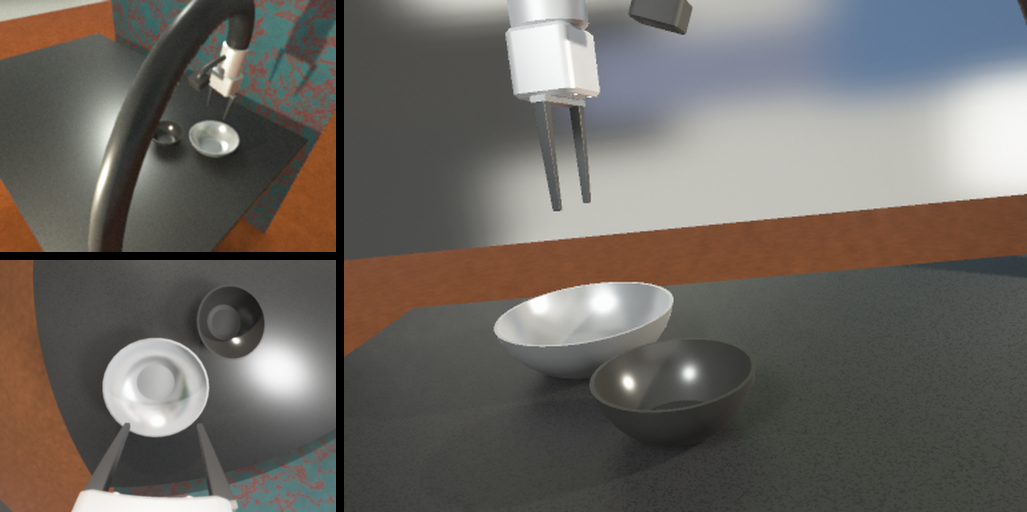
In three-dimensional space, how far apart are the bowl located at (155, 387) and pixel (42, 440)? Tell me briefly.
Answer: 171.1 centimeters or so.
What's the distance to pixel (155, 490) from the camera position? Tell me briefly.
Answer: The depth is 50.9 centimeters.
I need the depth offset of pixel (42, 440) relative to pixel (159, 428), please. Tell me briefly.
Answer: Pixel (42, 440) sits 103.3 centimeters further back.
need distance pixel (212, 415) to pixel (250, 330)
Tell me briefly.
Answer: My estimate is 18.2 centimeters.
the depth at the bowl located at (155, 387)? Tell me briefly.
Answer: I'd say 29.7 centimeters.
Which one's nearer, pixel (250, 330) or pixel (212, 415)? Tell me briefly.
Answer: The nearer one is pixel (250, 330).
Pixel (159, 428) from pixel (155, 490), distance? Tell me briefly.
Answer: Best guess: 36.5 centimeters.
